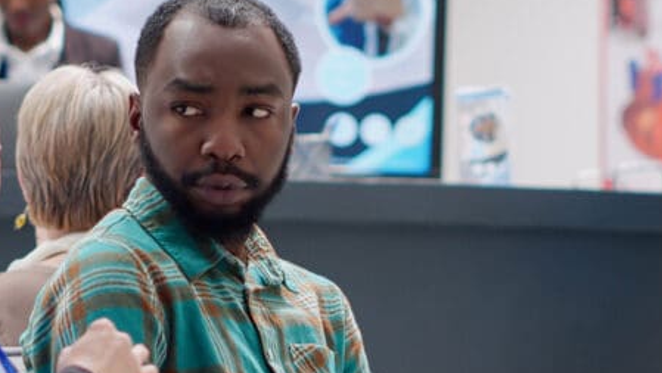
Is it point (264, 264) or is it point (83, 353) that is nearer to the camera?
point (83, 353)

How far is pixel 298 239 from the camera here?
3.06 meters

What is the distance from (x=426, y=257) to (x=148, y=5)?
1708 millimetres

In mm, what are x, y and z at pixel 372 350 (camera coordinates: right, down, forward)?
(73, 288, 3085)

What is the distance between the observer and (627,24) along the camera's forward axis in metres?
8.24

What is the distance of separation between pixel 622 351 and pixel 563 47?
5.16 metres

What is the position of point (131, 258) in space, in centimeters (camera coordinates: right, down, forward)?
(-17, 6, 148)

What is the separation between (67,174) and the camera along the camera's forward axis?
7.17 ft

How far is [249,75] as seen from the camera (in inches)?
59.9

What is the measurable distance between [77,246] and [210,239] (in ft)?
0.39

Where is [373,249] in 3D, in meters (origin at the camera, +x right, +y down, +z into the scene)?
(0.07, 0.11, 3.08)

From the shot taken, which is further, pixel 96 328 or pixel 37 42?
pixel 37 42

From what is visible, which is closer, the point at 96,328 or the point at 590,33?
the point at 96,328

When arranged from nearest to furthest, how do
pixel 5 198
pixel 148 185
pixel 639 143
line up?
pixel 148 185, pixel 5 198, pixel 639 143

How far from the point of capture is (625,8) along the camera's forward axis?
8240mm

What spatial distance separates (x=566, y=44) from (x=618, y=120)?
0.47 metres

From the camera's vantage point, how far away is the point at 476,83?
8715 mm

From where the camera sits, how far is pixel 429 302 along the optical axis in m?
3.13

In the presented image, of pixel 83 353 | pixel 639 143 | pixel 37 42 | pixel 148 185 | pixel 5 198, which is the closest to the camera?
pixel 83 353

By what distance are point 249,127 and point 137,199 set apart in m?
0.13

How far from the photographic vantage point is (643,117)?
814cm

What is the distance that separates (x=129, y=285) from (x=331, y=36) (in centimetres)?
315

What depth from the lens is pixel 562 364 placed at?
3273 millimetres
